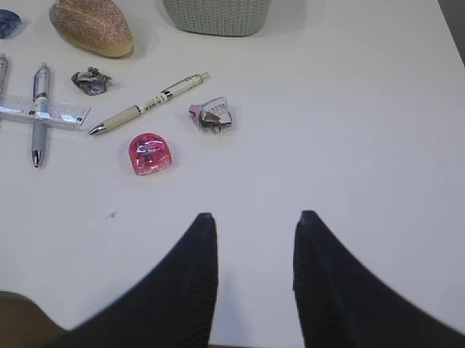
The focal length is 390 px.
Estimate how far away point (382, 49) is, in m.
0.526
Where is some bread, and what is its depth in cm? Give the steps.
Pixel: (86, 18)
Edge pixels: (55, 2), (132, 40)
Span in pixels = sqrt((132 - 55)**2 + (40 - 2)**2) = 86 px
True span ~ 9.7 cm
Depth = focal length * true span / span in pixels = 390 * 9.7 / 86 = 44.0 cm
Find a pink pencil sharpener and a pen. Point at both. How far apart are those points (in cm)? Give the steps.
Pink pencil sharpener: at (150, 154), depth ~ 37.7 cm
Pen: at (130, 114), depth ~ 41.9 cm
Gap across the image ~ 5.2 cm
Depth gap = 41.9 - 37.7 = 4.2 cm
Straight-line distance = sqrt(gap across the image**2 + depth gap**2) = sqrt(5.2**2 + 4.2**2) = 6.7 cm
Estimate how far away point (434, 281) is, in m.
0.336
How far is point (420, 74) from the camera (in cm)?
49.8
